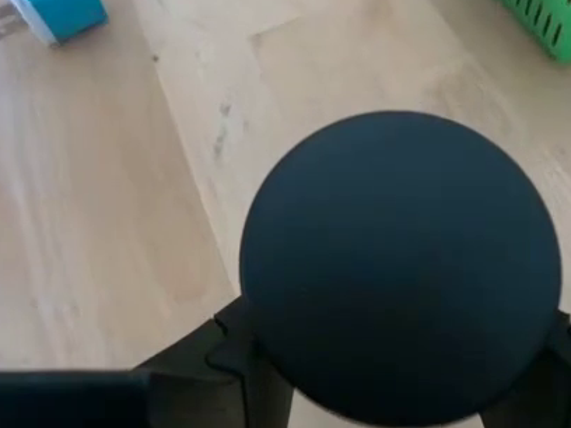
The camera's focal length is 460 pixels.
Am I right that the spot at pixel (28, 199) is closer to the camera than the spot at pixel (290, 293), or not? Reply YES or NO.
NO
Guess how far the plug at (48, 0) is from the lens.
~0.217 m
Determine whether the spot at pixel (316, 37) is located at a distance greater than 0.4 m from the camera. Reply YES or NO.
NO
